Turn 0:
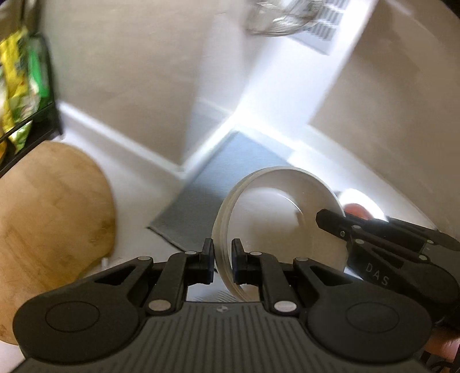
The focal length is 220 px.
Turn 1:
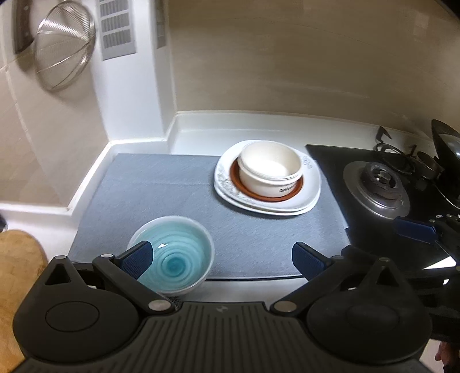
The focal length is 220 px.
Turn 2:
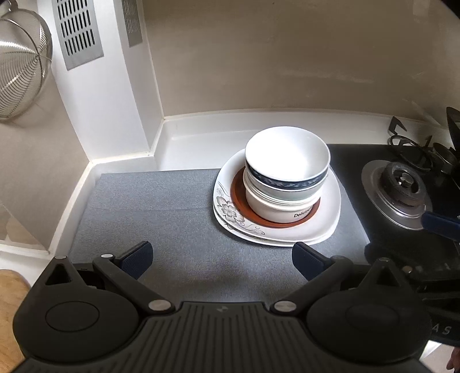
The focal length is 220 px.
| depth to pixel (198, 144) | 49.9 centimetres |
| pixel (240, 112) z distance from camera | 49.1 centimetres |
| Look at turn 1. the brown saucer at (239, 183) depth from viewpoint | 40.3 centimetres |
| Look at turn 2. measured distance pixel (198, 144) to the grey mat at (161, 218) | 22.5 centimetres |
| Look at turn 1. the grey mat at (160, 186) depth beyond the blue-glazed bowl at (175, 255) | 11.1 centimetres |
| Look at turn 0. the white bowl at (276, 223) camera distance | 18.7 centimetres |
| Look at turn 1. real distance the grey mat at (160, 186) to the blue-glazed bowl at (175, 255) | 16.5 centimetres |
